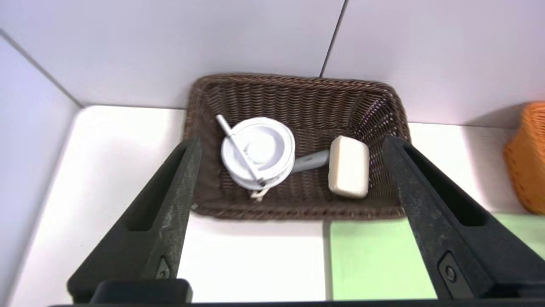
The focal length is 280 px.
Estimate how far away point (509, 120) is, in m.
0.484
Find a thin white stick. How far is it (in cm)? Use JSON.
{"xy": [239, 149], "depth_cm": 41.1}
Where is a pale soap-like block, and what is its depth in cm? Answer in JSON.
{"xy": [349, 166], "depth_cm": 40.4}
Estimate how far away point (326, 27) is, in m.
0.326
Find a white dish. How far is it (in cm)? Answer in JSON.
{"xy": [272, 147], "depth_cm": 41.8}
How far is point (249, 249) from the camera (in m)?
0.402
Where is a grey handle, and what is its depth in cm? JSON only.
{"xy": [311, 159], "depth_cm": 43.3}
